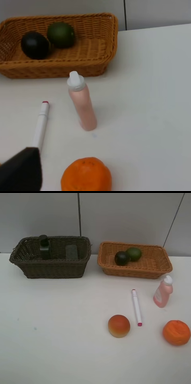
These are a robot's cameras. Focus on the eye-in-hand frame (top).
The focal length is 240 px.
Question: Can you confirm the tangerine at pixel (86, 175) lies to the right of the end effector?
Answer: no

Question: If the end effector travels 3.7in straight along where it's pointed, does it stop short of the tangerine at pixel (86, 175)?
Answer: yes

